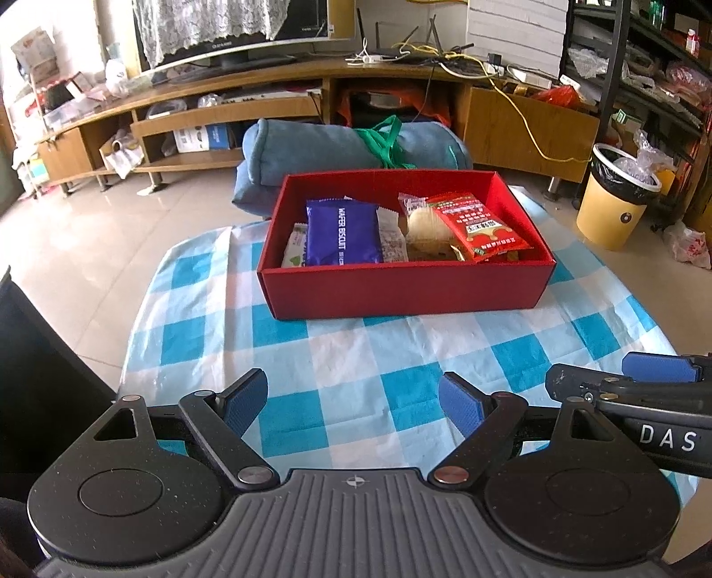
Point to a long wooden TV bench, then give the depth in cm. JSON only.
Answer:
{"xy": [266, 102], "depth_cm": 79.8}

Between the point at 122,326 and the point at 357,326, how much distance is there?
66.1cm

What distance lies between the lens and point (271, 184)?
1.371 ft

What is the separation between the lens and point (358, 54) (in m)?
0.848

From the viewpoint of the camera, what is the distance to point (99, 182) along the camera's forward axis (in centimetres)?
113.0

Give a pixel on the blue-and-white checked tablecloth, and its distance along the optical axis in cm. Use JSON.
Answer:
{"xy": [374, 355], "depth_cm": 30.6}

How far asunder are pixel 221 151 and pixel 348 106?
1.533 ft

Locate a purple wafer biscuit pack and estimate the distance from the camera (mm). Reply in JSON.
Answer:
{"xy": [342, 231], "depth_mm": 323}

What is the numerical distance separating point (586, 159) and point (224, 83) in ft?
3.672

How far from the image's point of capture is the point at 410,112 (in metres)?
0.900

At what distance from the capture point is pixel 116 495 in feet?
0.145

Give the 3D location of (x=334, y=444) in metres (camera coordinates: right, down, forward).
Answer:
(-0.017, 0.117, 0.253)

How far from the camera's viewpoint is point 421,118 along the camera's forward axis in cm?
88.9

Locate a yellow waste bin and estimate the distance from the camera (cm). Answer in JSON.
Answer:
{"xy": [618, 199], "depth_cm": 71.1}

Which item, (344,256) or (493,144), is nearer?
(344,256)

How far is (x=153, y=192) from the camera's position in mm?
1092

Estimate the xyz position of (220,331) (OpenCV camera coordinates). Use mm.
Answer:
(-141, 32, 327)

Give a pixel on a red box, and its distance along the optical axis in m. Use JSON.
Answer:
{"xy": [404, 288], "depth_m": 0.303}

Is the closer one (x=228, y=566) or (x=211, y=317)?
(x=228, y=566)

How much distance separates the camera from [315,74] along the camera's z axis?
77.0 cm

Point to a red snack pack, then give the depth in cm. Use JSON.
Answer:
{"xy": [478, 223], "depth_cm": 31.8}

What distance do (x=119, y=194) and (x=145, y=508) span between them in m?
1.550

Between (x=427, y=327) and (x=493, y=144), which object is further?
(x=493, y=144)
